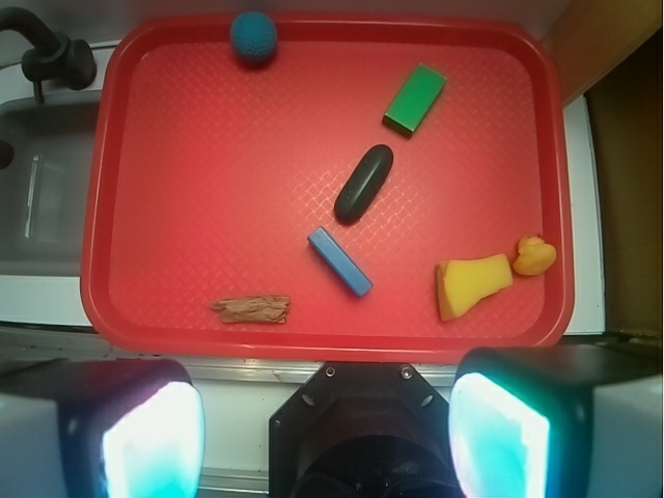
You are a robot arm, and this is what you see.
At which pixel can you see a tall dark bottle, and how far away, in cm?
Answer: The camera can't see the tall dark bottle from here.
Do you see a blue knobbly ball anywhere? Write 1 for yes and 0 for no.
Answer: 1
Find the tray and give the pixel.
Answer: column 209, row 156
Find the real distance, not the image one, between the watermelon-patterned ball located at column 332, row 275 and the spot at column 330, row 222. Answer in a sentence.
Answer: I don't see the watermelon-patterned ball anywhere in the frame.
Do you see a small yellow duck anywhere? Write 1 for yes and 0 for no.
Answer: 1
